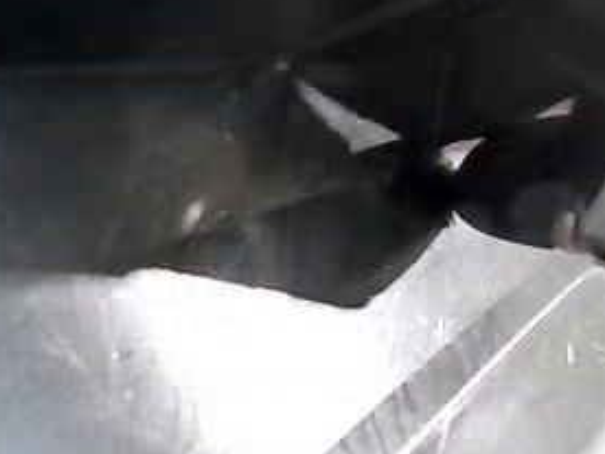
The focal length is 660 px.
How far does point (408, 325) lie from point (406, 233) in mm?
25

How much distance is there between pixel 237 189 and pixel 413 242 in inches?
1.68

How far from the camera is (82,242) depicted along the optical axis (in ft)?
0.279

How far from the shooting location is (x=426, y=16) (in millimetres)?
83

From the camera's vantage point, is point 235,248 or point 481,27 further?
point 235,248

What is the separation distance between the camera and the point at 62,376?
10.6 cm

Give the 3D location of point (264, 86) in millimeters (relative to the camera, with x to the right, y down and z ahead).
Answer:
(-6, -20, 96)

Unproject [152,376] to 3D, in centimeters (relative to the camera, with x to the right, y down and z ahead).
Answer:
(-2.6, 2.6, 11.4)

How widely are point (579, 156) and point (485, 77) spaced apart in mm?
17

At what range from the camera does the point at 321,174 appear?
10.6cm

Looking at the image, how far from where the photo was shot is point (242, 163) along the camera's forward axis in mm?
93

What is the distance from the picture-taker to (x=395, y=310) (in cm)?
13.3

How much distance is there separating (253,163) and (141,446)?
0.178 ft

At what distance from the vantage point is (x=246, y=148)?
0.093 meters

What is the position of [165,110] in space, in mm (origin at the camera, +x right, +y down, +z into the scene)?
(-18, -15, 84)

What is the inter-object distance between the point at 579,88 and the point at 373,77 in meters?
0.031

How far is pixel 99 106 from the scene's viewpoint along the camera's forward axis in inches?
3.23

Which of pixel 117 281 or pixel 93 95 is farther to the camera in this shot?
pixel 117 281

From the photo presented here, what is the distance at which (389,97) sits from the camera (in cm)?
10.4

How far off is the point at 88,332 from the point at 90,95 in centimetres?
4.6
